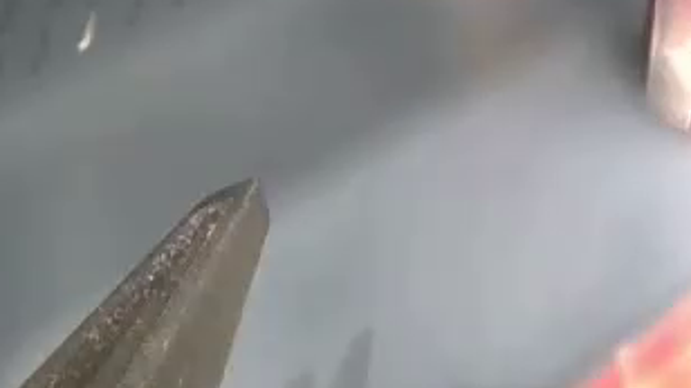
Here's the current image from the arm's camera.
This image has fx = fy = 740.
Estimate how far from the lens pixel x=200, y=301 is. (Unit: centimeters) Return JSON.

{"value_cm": 10.2}

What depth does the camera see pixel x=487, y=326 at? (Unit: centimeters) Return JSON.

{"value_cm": 25.4}

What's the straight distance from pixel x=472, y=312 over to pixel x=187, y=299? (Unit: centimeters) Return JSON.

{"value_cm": 17.5}

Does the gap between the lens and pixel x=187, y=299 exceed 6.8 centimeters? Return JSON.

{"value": true}

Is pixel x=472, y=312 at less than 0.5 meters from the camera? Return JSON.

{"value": true}

